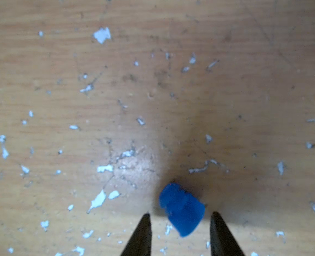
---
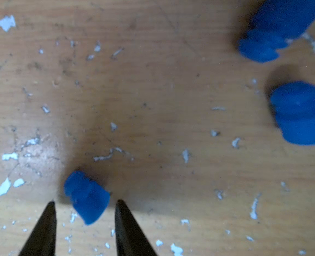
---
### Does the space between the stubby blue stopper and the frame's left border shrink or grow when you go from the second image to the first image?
Grow

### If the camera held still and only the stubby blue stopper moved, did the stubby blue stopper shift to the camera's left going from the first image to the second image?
Yes

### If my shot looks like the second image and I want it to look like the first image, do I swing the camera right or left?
Left

